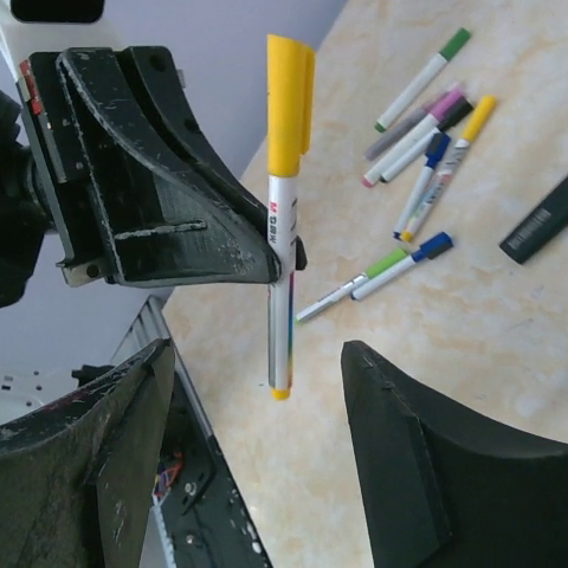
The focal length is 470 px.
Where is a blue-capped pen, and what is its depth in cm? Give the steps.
Position in the image: (440, 141)
Endpoints: (394, 233), (444, 133)
Apparent size = √((444 − 394)² + (233 − 133)²) = 112 px
Physical size ≈ 10.1 cm
Depth = focal length × physical size / apparent size = 470 × 10.1 / 112 = 42.4 cm
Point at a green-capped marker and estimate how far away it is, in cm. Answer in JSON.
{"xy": [398, 253], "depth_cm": 40.9}
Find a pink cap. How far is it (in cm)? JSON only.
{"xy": [440, 109], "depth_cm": 43.1}
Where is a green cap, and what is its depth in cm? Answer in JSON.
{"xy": [449, 52], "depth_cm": 45.7}
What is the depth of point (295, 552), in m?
0.39
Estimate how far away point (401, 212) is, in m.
0.44
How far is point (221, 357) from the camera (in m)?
0.58
